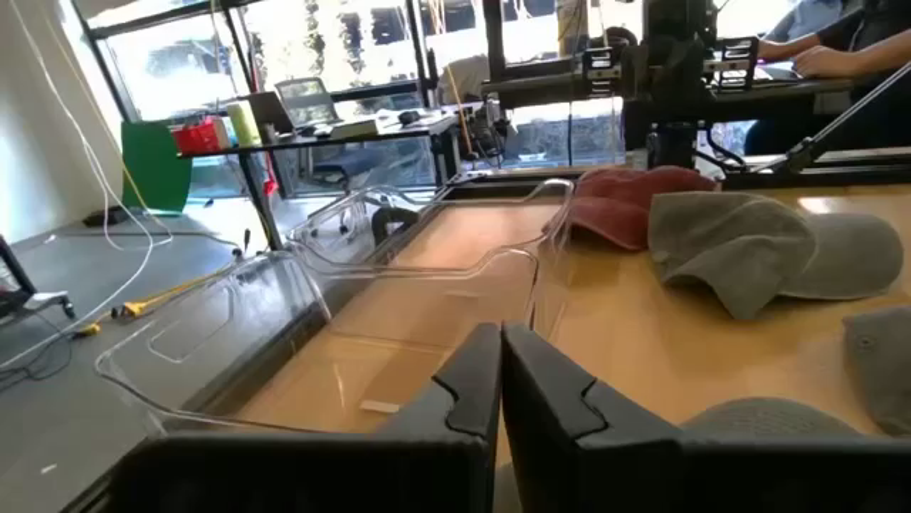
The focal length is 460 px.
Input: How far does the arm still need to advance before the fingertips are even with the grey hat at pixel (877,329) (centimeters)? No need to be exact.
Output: 18
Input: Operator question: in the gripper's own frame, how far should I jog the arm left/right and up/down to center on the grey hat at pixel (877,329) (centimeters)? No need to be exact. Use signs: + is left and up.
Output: (-27, -9)
